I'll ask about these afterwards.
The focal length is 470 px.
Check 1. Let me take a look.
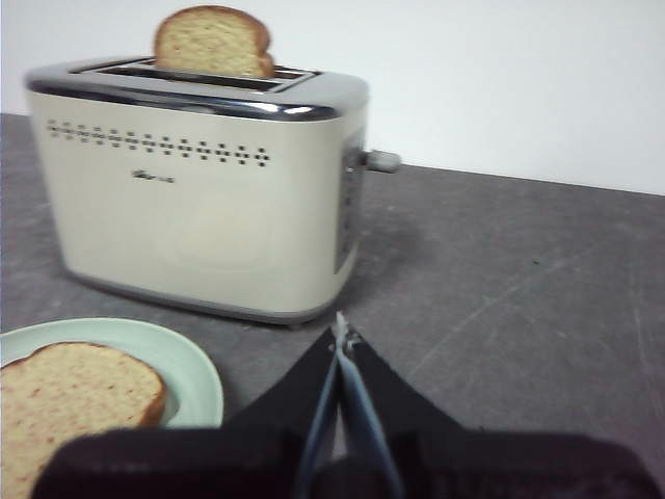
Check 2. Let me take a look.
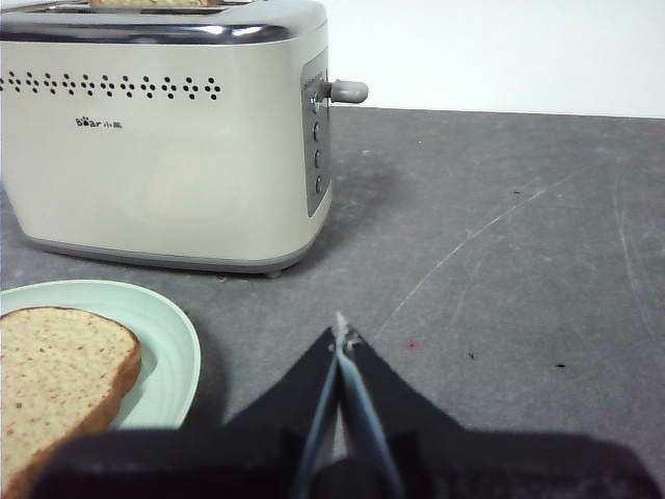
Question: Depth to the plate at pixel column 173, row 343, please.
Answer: ~0.288 m

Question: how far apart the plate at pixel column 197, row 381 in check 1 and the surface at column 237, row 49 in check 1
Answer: ~0.256 m

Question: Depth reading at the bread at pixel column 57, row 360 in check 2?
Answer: ~0.265 m

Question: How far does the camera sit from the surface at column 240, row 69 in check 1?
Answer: ~0.378 m

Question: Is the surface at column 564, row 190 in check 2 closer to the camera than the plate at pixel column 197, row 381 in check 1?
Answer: no

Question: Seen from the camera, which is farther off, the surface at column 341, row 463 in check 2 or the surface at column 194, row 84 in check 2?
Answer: the surface at column 194, row 84 in check 2

